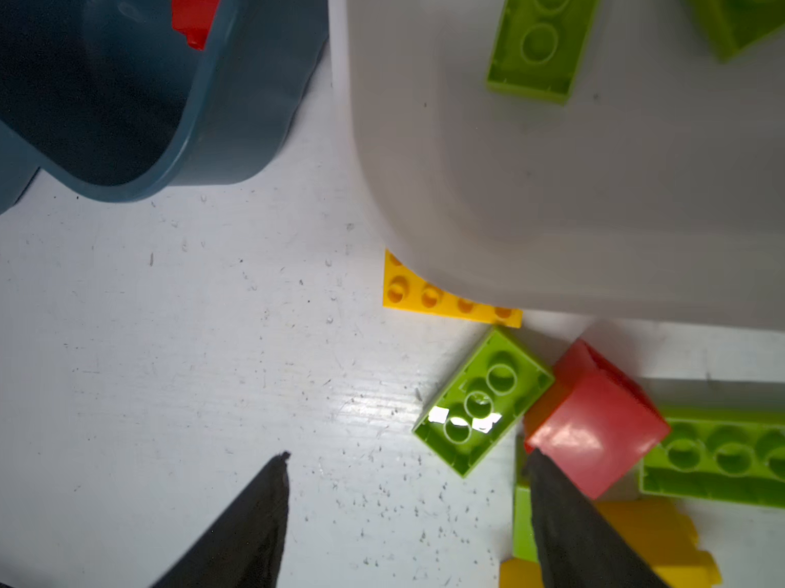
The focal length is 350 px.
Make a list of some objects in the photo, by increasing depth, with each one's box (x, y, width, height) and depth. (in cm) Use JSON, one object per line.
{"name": "red toy brick", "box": [525, 339, 145, 159], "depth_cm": 12.4}
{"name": "yellow toy brick", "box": [596, 498, 126, 90], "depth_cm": 13.5}
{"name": "green toy brick", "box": [414, 327, 140, 150], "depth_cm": 15.5}
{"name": "yellow toy brick", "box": [383, 251, 140, 77], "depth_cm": 15.7}

